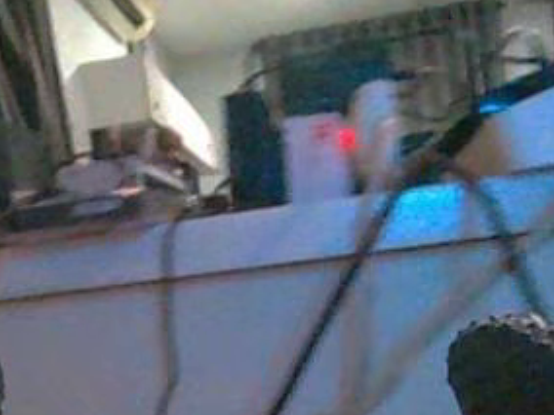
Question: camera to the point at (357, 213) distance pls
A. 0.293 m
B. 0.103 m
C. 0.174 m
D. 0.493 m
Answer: D

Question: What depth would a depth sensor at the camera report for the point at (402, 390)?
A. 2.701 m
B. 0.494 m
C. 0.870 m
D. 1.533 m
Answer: B

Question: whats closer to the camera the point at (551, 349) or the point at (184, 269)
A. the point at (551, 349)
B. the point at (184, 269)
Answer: A

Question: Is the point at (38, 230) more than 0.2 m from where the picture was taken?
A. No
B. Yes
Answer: B

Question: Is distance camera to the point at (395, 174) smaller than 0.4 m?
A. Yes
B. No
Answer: B

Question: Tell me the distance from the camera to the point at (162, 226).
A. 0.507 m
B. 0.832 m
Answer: A

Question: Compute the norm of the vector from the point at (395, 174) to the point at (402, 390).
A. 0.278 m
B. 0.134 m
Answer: B

